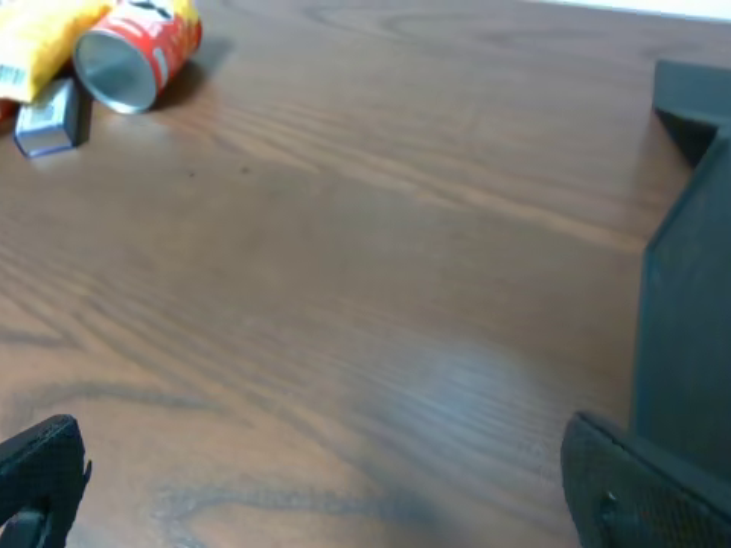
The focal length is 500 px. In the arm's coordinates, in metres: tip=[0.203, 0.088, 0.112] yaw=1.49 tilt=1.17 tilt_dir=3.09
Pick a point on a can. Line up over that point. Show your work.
Can: at (131, 52)
Spot straight below the gripper: below the image
Gap right in the image ~ -0.144 m
Gap up in the image ~ 0.334 m
Image right, in the arm's axes = (cos(yaw), sin(yaw)) = (cos(1.49), sin(1.49)) = (0.081, 0.997)
Image up, in the arm's axes = (-sin(yaw), cos(yaw)) = (-0.997, 0.081)
Move = gap right * image right + gap up * image up = -0.144 * (0.081, 0.997) + 0.334 * (-0.997, 0.081) = (-0.345, -0.117) m
New position = tip + move = (0.203, 0.088) + (-0.345, -0.117) = (-0.142, -0.029) m
Distance to move = sqrt((-0.345)**2 + (-0.117)**2) = 0.364 m
Lined up already (within 0.02 m)? 0.364 >= 0.02, so no
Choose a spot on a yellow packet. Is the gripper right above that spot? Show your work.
Yellow packet: at (3, 52)
Spot straight below the gripper: below the image
Gap right in the image ~ -0.242 m
Gap up in the image ~ 0.334 m
Image right, in the arm's axes = (cos(yaw), sin(yaw)) = (cos(1.49), sin(1.49)) = (0.081, 0.997)
Image up, in the arm's axes = (-sin(yaw), cos(yaw)) = (-0.997, 0.081)
Move = gap right * image right + gap up * image up = -0.242 * (0.081, 0.997) + 0.334 * (-0.997, 0.081) = (-0.353, -0.214) m
New position = tip + move = (0.203, 0.088) + (-0.353, -0.214) = (-0.150, -0.126) m
Distance to move = sqrt((-0.353)**2 + (-0.214)**2) = 0.413 m
Lined up (within 0.02 m)? 0.413 >= 0.02, so no
